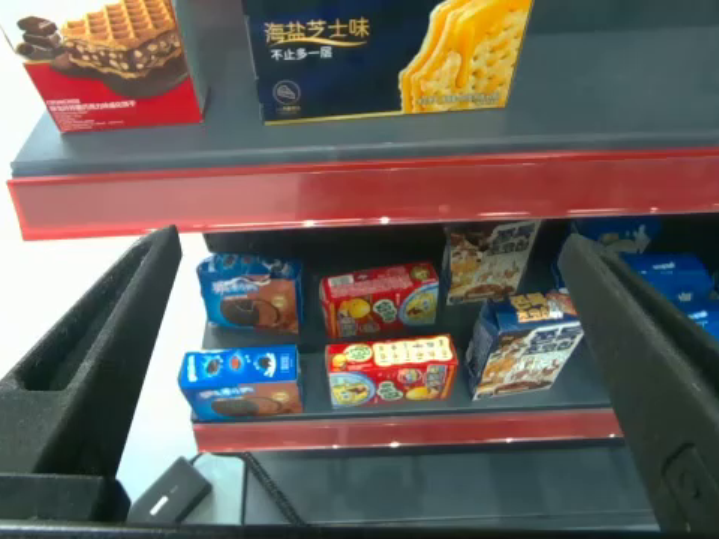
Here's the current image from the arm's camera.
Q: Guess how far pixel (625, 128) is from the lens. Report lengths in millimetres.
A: 323 millimetres
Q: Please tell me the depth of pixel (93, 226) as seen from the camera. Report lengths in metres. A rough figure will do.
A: 0.30 metres
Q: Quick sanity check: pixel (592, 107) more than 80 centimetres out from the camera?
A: No
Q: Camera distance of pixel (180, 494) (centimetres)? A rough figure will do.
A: 95 centimetres
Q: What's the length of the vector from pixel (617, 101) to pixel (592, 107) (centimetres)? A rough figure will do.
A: 2 centimetres
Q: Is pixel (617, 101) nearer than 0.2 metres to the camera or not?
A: No
